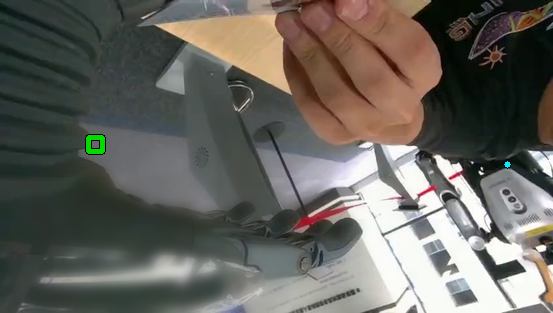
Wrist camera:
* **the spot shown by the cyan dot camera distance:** 1.5 metres
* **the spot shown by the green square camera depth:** 1.6 metres
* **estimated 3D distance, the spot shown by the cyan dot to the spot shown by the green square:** 2.3 metres
